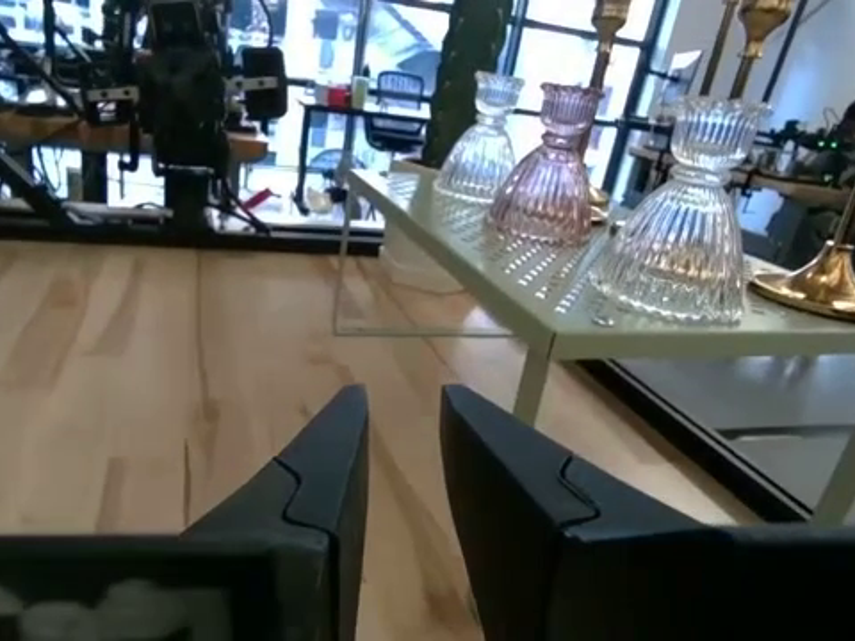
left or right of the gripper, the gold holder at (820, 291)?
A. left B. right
B
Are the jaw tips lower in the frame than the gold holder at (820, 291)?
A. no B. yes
B
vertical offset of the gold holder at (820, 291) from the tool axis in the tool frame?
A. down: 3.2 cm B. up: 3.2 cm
A
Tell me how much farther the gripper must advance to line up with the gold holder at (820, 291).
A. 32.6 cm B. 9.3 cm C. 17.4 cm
C
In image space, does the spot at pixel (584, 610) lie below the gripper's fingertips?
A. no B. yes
B
